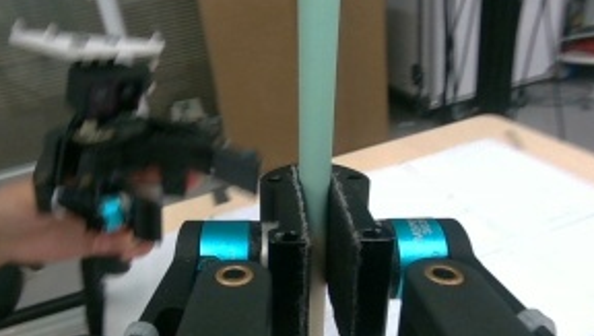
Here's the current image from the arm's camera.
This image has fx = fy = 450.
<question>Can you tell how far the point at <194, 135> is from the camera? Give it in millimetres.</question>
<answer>Roughly 298 millimetres</answer>
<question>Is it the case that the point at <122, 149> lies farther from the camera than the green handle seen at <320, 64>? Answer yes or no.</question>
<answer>Yes</answer>
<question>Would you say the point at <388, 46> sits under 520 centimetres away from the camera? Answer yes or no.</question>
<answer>Yes</answer>
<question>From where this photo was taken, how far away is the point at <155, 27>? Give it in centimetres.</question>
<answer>Roughly 225.3 centimetres</answer>
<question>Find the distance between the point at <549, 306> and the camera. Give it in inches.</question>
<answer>Roughly 13.8 inches</answer>
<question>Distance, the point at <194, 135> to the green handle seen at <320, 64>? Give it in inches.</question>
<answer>Roughly 8.9 inches</answer>
